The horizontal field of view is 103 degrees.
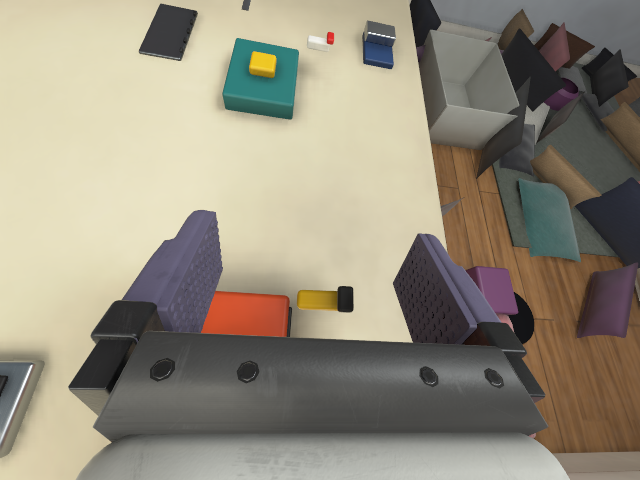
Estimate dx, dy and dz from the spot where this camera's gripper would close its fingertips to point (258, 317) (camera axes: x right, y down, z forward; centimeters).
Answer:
(-4.0, 4.7, 4.2)

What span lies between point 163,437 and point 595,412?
1.927 meters

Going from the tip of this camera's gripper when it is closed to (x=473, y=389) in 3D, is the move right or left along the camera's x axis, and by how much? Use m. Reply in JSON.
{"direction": "right", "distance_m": 0.039}

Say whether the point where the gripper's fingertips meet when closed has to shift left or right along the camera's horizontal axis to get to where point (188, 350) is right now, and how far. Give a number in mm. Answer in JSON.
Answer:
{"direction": "left", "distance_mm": 28}

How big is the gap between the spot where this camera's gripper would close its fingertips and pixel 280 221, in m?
0.112

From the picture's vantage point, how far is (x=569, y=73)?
7.055 feet

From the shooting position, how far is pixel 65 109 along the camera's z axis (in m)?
0.241

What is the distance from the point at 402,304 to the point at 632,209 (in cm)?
211.9

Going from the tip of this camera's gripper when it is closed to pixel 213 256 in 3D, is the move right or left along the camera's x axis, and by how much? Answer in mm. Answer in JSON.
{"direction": "left", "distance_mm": 46}

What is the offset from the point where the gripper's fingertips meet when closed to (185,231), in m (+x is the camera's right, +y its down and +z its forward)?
(-0.050, -0.009, -0.032)

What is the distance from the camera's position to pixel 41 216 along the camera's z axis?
20.4 cm

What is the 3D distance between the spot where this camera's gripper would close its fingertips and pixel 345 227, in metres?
0.117

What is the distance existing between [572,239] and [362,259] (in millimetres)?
1896

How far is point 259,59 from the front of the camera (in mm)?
266

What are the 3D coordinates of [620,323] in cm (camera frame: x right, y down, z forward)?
(138.1, 38.4, 117.5)

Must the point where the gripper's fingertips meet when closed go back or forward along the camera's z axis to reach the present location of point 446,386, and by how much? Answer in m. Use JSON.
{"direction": "back", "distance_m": 0.070}

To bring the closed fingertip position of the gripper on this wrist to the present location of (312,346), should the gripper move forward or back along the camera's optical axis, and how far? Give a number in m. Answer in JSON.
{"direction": "back", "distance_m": 0.067}

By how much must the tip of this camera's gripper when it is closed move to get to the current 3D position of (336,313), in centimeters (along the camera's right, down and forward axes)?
(1.6, 5.5, 8.2)

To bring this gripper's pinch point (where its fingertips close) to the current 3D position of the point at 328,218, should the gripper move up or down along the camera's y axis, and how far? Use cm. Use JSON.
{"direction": "up", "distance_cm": 2.7}

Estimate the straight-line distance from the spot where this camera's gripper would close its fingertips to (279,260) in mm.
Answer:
98
